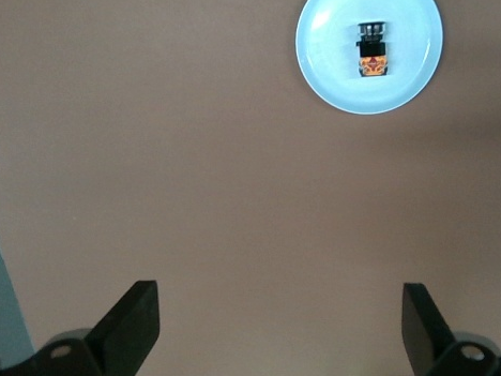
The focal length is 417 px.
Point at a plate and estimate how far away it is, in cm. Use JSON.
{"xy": [326, 47], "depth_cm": 54.7}
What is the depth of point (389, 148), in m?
0.580
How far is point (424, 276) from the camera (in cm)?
62.5
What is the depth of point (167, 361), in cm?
73.3
